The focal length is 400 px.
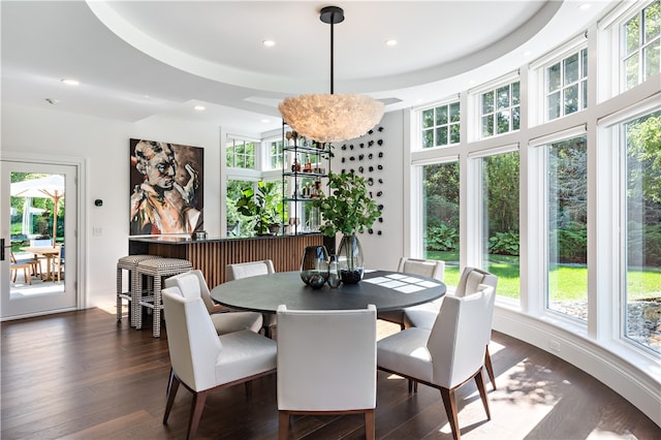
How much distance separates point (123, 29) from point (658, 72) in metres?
3.77

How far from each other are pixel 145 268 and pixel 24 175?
225cm

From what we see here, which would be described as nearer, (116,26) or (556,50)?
(116,26)

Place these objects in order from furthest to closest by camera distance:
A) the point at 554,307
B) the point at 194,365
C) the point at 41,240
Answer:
1. the point at 41,240
2. the point at 554,307
3. the point at 194,365

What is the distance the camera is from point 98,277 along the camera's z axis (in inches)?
223

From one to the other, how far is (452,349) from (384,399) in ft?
2.91

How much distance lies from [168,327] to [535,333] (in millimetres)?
3316

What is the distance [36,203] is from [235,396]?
4.07 m

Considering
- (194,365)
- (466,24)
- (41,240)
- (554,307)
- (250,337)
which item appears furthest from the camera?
(41,240)

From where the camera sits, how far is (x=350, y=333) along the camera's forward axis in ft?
6.36

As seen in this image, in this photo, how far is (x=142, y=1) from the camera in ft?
9.17

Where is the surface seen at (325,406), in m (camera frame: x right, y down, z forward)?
(-0.02, 0.93, 2.00)

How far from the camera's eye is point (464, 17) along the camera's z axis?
307cm

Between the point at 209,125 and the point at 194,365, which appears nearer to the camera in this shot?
the point at 194,365

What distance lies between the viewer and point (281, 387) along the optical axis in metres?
2.00

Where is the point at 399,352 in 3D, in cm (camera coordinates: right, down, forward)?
(41, 79, 237)

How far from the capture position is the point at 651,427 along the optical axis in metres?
2.41

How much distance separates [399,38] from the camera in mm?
3467

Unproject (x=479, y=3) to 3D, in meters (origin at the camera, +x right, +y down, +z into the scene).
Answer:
(1.08, -1.56, 2.88)

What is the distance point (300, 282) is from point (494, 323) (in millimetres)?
2518

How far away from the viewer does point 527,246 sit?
3986 mm

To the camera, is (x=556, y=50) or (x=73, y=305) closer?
(x=556, y=50)

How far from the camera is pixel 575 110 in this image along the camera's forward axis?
11.4 feet
